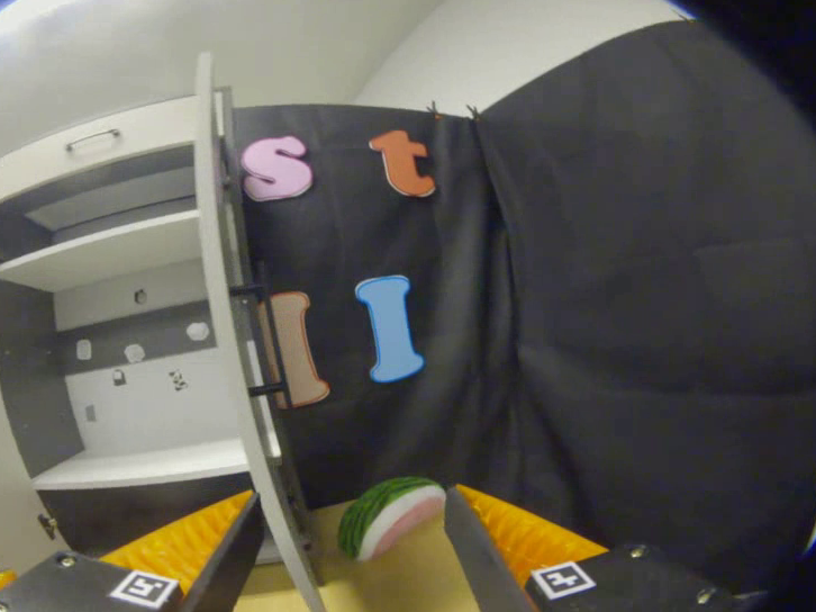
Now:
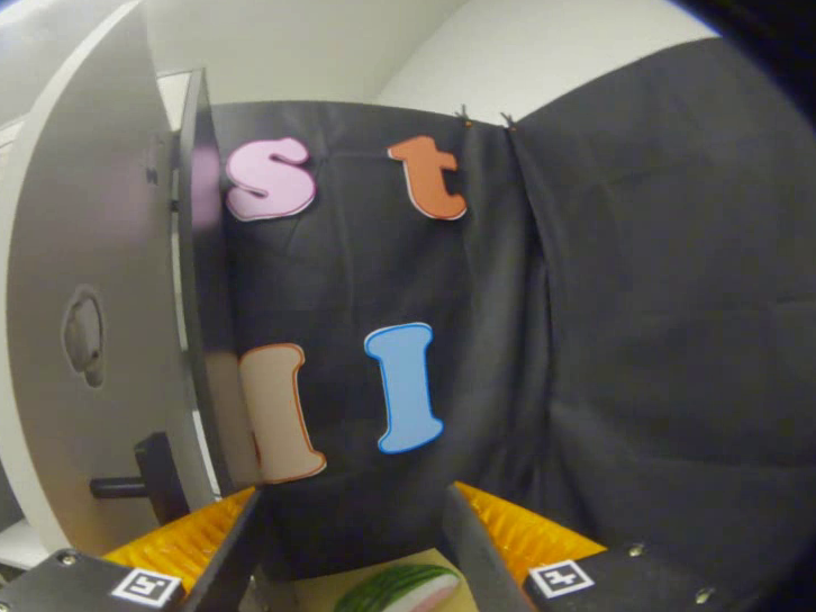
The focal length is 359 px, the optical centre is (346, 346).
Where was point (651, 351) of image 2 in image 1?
[595, 294]
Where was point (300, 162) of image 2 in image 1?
[299, 155]
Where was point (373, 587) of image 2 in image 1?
[372, 492]
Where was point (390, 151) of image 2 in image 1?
[371, 143]
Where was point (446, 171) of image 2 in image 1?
[418, 158]
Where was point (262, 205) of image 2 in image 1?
[271, 189]
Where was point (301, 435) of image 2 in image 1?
[309, 366]
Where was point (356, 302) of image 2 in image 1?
[348, 260]
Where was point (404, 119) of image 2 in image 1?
[382, 116]
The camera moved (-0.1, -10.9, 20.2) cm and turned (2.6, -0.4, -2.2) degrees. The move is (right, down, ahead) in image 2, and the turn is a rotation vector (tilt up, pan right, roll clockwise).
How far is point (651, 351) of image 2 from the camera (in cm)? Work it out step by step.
In image 1: (595, 294)
Lens distortion: too large to triangulate
Estimated depth ≈ 59.9 cm
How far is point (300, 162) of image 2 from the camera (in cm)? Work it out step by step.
In image 1: (299, 155)
Lens distortion: too large to triangulate
Estimated depth ≈ 72.4 cm
